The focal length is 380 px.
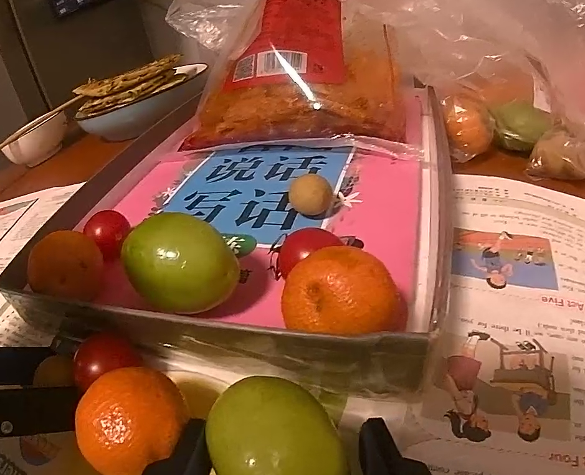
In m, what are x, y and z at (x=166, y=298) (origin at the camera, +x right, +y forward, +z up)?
(-0.050, 0.145, -0.023)

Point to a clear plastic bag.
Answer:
(542,50)

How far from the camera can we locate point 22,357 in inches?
5.58

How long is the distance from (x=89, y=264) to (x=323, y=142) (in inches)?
6.94

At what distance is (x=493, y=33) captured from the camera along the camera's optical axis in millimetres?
217

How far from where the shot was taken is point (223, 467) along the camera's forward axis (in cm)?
8.8

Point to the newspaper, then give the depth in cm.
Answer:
(573, 280), 15.8 cm

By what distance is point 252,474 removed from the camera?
8.2 centimetres

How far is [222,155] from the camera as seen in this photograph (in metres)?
0.30

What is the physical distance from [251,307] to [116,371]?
0.07 meters

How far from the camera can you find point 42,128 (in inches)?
17.59

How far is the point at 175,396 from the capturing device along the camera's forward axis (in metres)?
0.11

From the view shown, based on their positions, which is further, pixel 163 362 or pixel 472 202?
pixel 472 202

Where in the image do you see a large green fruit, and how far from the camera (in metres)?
[277,451], 0.084 metres

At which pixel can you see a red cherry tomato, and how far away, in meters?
(104, 358), 0.128 meters

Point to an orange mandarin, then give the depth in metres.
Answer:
(131, 423), 0.097 metres

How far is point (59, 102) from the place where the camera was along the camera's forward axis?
2.858ft

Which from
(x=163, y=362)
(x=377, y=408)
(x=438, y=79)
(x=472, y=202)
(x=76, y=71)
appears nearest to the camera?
(x=377, y=408)

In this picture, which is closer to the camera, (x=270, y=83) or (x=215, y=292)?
(x=215, y=292)

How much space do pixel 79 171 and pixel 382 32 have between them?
34.5 centimetres

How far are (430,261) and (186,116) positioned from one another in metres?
0.28

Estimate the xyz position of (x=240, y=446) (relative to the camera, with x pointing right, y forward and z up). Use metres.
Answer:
(-0.014, 0.087, -0.053)
